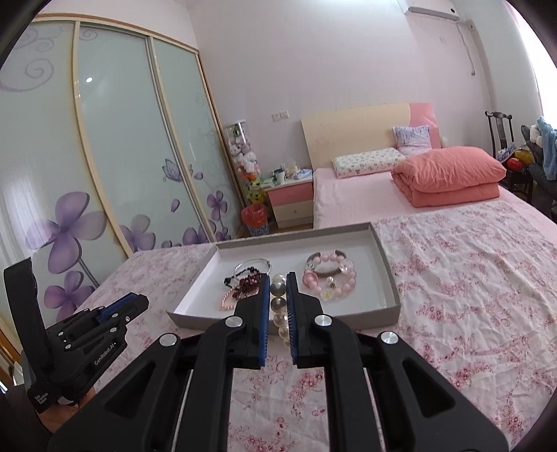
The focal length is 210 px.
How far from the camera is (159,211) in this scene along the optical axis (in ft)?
4.19

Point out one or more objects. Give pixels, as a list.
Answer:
- white pearl bracelet [278,303]

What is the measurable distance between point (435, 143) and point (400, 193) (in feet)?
3.90

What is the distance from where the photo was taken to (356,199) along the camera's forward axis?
4.278ft

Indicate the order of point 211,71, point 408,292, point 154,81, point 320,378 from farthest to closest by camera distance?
point 211,71, point 154,81, point 408,292, point 320,378

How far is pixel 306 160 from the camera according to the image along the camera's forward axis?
7.256 ft

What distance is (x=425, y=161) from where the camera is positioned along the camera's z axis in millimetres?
965

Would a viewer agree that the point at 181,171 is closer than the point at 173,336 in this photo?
No

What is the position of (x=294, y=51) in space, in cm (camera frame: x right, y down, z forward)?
(17.1, -180.4, 168.6)

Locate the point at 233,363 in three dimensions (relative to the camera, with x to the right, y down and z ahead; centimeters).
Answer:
(-1.6, 4.9, 6.4)

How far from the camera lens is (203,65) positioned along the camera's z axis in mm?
1860

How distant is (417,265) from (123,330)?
375 millimetres

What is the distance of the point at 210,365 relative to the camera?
5.4 cm

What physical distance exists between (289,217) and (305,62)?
166.0 centimetres

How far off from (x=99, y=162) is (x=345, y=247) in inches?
48.45

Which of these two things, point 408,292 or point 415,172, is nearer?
point 408,292

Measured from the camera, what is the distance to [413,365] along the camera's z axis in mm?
50

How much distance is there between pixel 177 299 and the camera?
12.39 inches
